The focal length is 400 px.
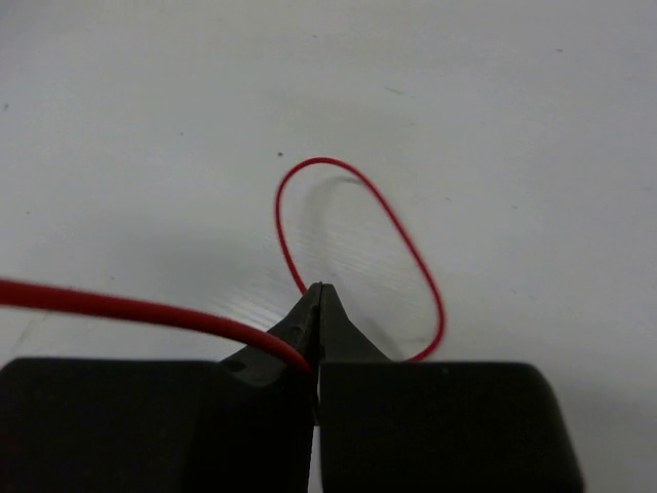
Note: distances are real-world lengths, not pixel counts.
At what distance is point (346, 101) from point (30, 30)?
0.326m

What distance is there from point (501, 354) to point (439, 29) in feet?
0.647

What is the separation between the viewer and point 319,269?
0.209m

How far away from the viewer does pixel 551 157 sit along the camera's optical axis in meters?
0.201

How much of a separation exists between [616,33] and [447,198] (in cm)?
13.4

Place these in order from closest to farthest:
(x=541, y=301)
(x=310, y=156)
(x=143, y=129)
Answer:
(x=541, y=301), (x=310, y=156), (x=143, y=129)

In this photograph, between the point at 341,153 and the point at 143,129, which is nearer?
the point at 341,153

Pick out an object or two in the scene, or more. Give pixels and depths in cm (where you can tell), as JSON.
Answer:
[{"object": "thin red cord", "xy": [378, 193]}, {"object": "worktop", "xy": [512, 102], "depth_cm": 21.8}]

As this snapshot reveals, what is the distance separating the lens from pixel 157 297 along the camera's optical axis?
8.93 inches

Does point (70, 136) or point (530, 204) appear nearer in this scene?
point (530, 204)

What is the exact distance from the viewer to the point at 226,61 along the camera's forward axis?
0.935 ft

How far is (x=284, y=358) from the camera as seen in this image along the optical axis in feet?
0.265

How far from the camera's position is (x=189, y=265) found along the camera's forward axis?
9.03 inches

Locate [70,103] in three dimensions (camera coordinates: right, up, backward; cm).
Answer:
(-20.9, 11.0, -31.1)

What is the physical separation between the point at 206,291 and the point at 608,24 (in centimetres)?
26.7

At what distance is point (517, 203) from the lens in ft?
0.646

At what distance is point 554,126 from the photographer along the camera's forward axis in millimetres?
207

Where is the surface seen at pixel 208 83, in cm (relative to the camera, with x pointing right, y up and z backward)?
(-9.0, 11.2, -28.1)
